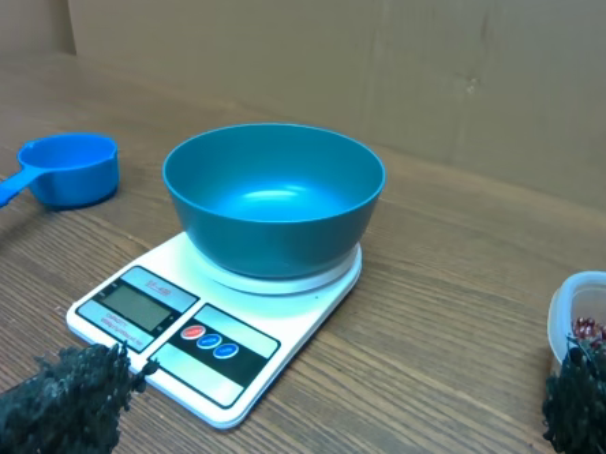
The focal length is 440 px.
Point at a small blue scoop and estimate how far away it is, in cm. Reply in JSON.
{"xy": [71, 187], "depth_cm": 42.5}
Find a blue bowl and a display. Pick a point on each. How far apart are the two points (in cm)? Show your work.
Blue bowl: pixel (275, 183), depth: about 42.0 cm
Display: pixel (126, 301), depth: about 31.6 cm
Difference across the image: about 12.8 cm
Depth difference = 42.0 - 31.6 = 10.4 cm
Straight-line distance = sqrt(difference across the image^2 + depth difference^2) = sqrt(12.8^2 + 10.4^2) = 16.5 cm
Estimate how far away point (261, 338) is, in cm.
29.7
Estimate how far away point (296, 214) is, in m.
0.403
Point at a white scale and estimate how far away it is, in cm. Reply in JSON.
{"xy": [223, 325], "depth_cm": 30.5}
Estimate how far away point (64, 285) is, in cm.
34.9
